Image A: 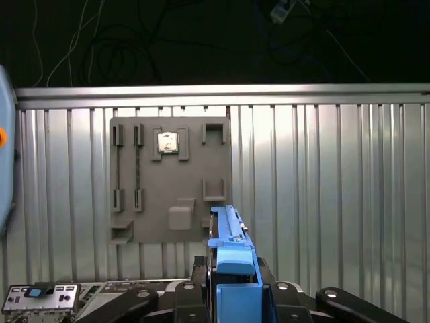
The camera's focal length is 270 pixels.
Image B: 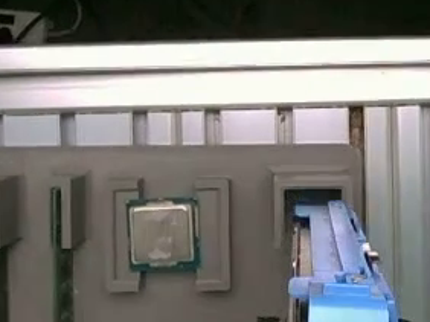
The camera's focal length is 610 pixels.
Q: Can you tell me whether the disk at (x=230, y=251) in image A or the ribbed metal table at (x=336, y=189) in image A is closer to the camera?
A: disk
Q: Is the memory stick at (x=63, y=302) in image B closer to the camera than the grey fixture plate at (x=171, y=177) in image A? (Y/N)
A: Y
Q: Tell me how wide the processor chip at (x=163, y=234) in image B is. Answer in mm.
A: 36
